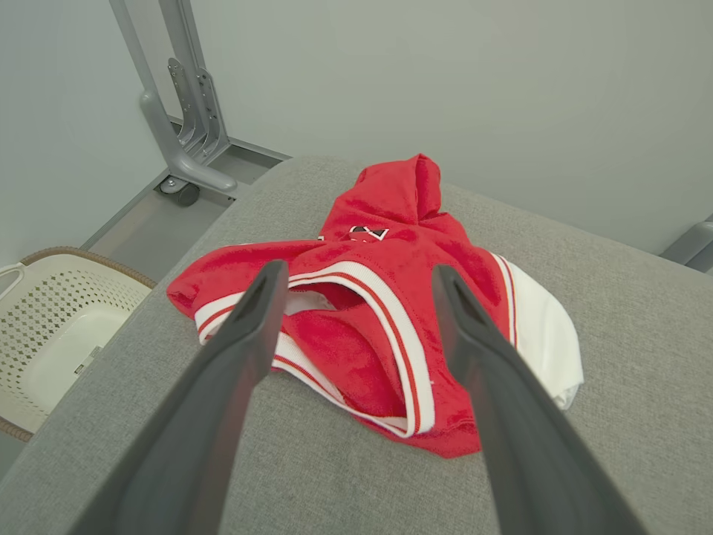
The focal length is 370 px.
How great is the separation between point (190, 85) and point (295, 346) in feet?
2.404

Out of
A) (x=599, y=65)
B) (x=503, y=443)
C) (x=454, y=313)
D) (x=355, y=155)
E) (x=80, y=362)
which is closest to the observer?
(x=503, y=443)

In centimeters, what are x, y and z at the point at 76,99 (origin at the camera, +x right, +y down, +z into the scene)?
(-42.5, -25.6, 51.9)

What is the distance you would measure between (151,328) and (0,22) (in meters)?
0.454

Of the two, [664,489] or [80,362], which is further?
[80,362]

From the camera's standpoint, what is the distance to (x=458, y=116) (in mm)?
589

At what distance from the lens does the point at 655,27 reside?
41.0 centimetres

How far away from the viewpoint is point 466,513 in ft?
0.698

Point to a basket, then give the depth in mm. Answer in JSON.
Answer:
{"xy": [21, 334], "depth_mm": 546}

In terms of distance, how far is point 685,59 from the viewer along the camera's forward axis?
421 mm

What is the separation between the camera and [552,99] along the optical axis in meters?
0.517

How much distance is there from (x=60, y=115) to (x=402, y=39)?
523mm

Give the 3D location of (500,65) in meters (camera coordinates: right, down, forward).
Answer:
(0.207, -0.289, 0.508)

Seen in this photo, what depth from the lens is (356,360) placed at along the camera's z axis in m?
0.219

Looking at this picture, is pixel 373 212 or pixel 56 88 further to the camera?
pixel 56 88

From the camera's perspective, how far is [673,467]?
0.229m

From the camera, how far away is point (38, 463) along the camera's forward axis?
9.06 inches

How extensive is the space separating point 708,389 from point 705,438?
0.039m
